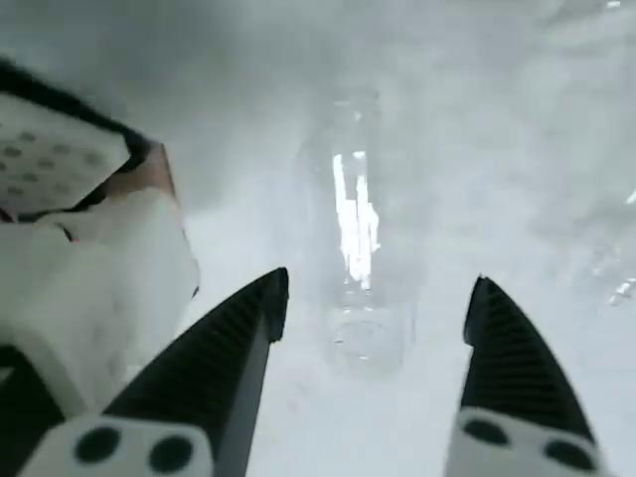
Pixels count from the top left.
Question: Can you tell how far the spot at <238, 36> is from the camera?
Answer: About 16.5 cm.

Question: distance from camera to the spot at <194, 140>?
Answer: About 18.7 cm.

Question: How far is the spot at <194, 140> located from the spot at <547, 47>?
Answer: About 14.1 cm.

